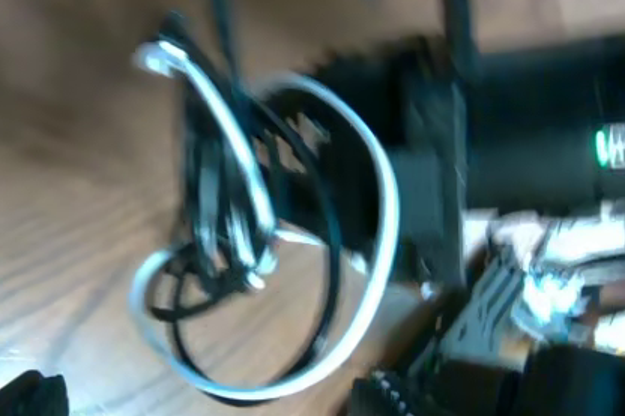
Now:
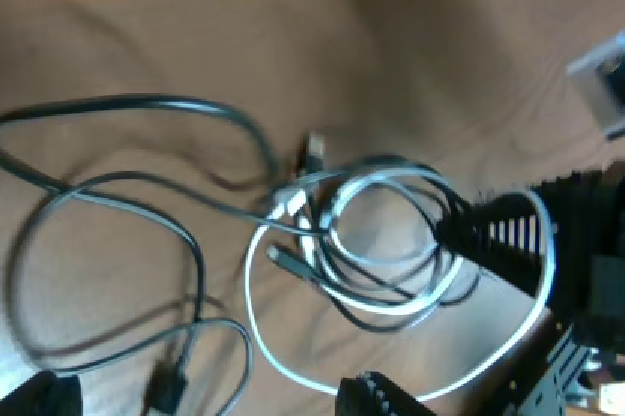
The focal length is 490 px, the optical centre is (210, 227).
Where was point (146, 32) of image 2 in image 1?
out of view
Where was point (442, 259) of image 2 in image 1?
hidden
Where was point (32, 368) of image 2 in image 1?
out of view
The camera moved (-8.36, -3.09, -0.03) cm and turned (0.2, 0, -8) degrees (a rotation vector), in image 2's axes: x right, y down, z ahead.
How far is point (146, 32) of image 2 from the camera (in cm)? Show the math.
Same point in image 1: out of view, so can't triangulate
Depth by eye ≈ 24.1 cm
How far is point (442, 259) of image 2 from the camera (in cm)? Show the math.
Same point in image 1: hidden, so can't triangulate
Depth by eye ≈ 39.1 cm
